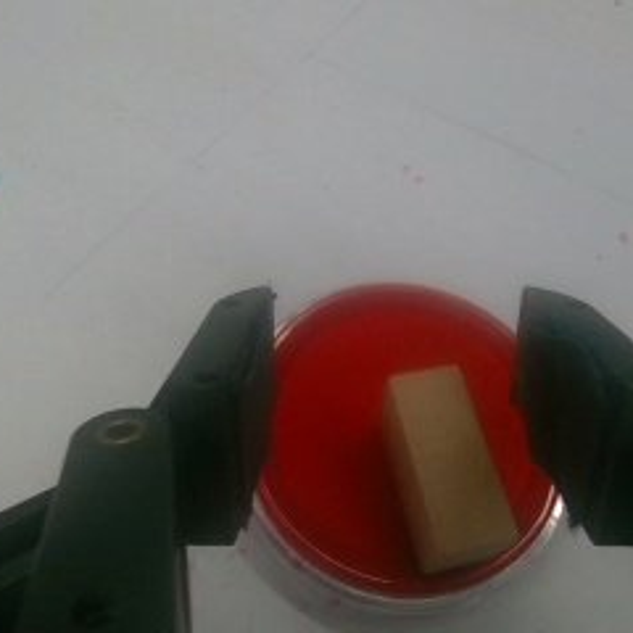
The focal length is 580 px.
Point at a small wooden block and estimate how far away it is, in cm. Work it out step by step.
Position in the image: (447, 468)
Edge pixels: (421, 370), (472, 564)
Size in the image = sqrt((472 - 421)^2 + (564 - 370)^2) = 201 px
Real size ≈ 3.6 cm
Distance = focal length * real size / size in the image = 580 * 3.6 / 201 = 10.4 cm
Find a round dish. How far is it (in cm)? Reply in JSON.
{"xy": [346, 407], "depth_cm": 13.5}
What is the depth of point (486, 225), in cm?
18.7
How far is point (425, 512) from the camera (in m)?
0.102
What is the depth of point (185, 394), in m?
0.073
